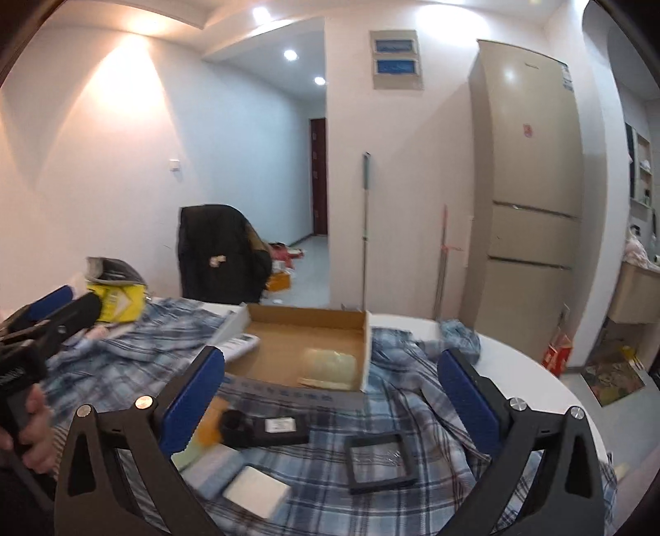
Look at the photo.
farther from camera: the counter near (536, 371) or point (525, 276)? Answer in a sentence.

It's point (525, 276).

Find the real distance, not the image one, between point (525, 276) and the counter near (536, 371). Measure in mm. Tell me briefly.

852 millimeters

Which one is deeper in the image, point (337, 197) or point (260, 382)? Answer in a sentence.

Point (337, 197), it's more distant.

What's the camera's distance to point (189, 259)? Measure in mm. Answer in a sentence.

The camera is 1423 millimeters from point (189, 259).

Determine whether point (439, 410) is positioned at a distance of less than 400 millimeters from the camera.

Yep

Can you tell how far point (288, 154) is from the camera? Measure in mm. Answer in a sentence.

It's about 3483 millimeters away.

